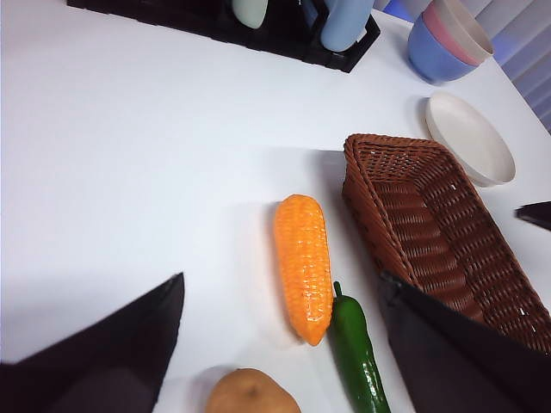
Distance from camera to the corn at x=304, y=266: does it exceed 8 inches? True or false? True
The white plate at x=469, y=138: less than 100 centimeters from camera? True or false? True
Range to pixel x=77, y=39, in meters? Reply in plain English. Along the camera's viewing axis, pixel x=77, y=39 is 0.386 meters out.
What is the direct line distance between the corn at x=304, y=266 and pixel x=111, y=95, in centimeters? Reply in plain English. A string stretched from the corn at x=304, y=266 to pixel x=111, y=95 would measure 24.2 centimeters.
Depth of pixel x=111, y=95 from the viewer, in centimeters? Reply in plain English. In this image, the depth of pixel x=111, y=95 is roughly 37.0 centimeters.
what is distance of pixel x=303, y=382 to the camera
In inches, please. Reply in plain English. The camera is separated from pixel x=303, y=382 by 12.5 inches.
